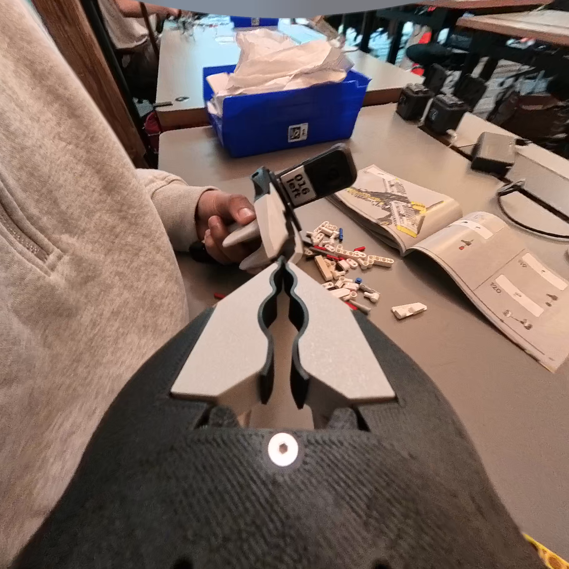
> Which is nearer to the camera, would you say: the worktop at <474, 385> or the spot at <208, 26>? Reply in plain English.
Looks like the worktop at <474, 385>.
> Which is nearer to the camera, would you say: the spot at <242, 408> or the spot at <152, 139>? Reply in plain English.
Looks like the spot at <242, 408>.
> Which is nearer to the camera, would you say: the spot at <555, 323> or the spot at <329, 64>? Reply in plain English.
Looks like the spot at <555, 323>.
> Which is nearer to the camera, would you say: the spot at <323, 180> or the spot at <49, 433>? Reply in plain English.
Looks like the spot at <49, 433>.
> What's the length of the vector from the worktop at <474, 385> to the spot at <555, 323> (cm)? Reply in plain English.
I get 12.8 centimetres.
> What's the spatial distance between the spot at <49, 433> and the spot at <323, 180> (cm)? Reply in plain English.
Close to 30.3 centimetres.
